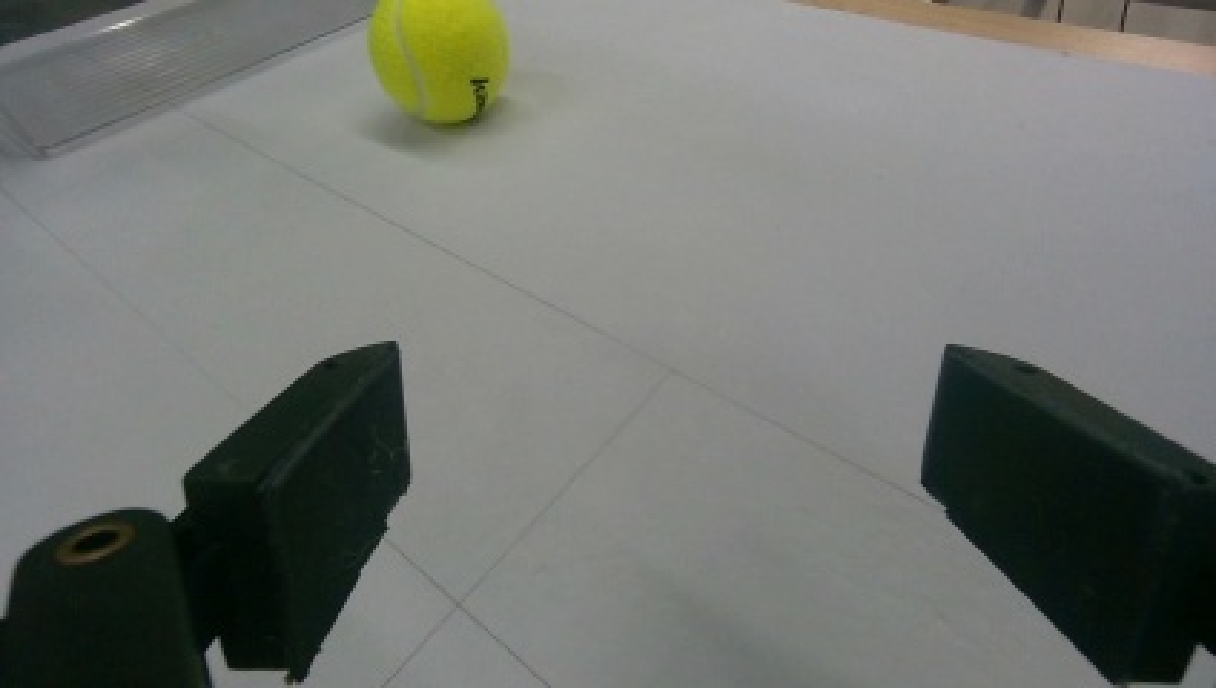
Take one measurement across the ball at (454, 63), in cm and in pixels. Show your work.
Actual size ≈ 6.2 cm
Endpoints: (374, 63), (509, 63)
Size in the image = 509 - 374 = 135 px
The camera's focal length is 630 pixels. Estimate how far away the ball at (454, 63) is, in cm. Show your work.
Distance from the camera = focal length * actual size / size in the image = 630 * 6.2 / 135 = 28.9 cm
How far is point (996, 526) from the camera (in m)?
0.085
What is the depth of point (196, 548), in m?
0.061
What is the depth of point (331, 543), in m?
0.071
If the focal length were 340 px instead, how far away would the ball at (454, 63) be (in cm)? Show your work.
Distance from the camera = focal length * actual size / size in the image = 340 * 6.2 / 135 = 15.6 cm
